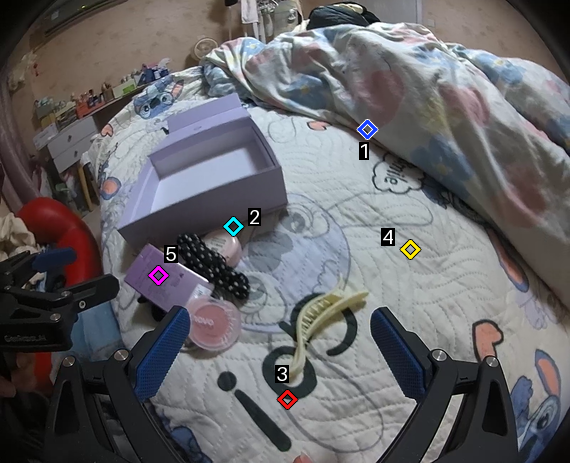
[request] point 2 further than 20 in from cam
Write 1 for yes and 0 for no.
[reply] 0
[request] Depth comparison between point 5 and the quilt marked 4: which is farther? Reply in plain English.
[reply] Looks like the quilt marked 4.
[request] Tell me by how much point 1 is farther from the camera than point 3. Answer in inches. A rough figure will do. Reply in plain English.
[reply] I'd say 8 in.
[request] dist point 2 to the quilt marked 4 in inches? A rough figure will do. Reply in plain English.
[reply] Estimated: 9 in.
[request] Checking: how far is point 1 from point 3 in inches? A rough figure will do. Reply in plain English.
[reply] Just about 17 in.
